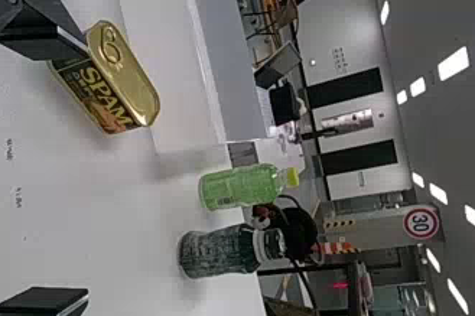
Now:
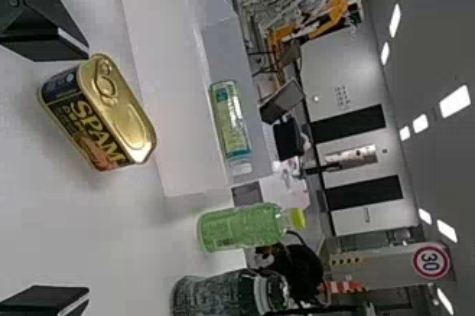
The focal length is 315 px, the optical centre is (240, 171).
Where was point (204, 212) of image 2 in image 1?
[204, 173]
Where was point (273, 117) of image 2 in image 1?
[269, 82]
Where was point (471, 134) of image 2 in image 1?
[467, 98]
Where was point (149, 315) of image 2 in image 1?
[159, 264]
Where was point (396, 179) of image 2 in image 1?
[391, 144]
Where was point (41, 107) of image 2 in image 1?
[51, 74]
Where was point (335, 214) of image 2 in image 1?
[330, 178]
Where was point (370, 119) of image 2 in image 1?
[367, 82]
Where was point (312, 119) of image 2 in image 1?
[309, 83]
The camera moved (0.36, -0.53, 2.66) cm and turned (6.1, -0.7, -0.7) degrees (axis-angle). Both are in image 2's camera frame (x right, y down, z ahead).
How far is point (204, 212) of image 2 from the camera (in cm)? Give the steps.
Same point in image 1: (204, 173)
Lens distortion: small
Without the rotation = (204, 173) rotated by (-6.1, 0.7, 0.7) degrees = (207, 206)
Shift in y = 206 - 212 = -6 px, too small to triangulate
Depth ~ 49.8 cm
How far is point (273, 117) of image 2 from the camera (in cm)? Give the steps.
Same point in image 1: (269, 82)
Lens distortion: small
Without the rotation = (269, 82) rotated by (-6.1, 0.7, 0.7) degrees = (273, 118)
Shift in y = 118 - 117 = 1 px, too small to triangulate
Depth ~ 161.9 cm
